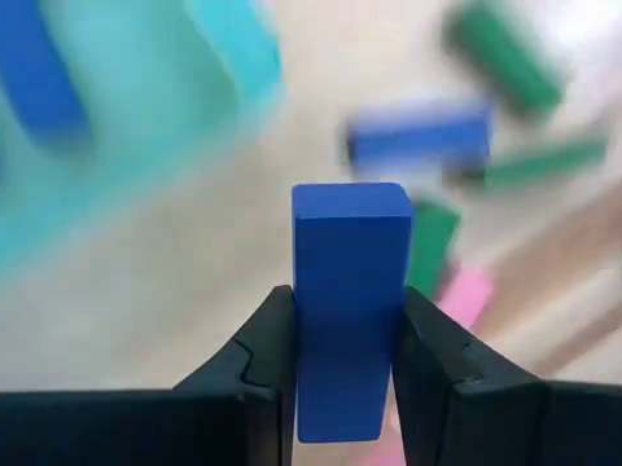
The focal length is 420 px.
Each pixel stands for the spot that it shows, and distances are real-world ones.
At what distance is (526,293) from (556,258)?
2.8cm

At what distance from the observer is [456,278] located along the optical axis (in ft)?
0.795

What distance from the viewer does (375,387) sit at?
0.367 ft

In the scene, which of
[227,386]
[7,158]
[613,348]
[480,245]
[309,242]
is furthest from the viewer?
[613,348]

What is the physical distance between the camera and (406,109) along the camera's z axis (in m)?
0.229

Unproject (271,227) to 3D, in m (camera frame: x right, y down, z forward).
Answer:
(-0.021, -0.003, 0.222)

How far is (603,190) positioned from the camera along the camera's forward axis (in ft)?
0.849

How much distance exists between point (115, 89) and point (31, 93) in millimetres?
35

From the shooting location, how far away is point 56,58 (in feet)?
0.596

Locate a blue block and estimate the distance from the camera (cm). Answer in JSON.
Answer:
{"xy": [350, 298], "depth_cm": 9.7}

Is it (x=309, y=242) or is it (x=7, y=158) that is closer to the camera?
(x=309, y=242)

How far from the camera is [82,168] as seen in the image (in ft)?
0.655

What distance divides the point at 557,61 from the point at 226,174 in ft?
0.656

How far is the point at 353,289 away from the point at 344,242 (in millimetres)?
12

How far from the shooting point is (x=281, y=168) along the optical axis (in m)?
0.219

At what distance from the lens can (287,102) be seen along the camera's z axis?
216mm

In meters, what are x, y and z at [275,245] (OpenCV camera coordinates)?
(-0.019, 0.006, 0.223)

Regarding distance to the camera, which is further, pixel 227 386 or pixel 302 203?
pixel 302 203
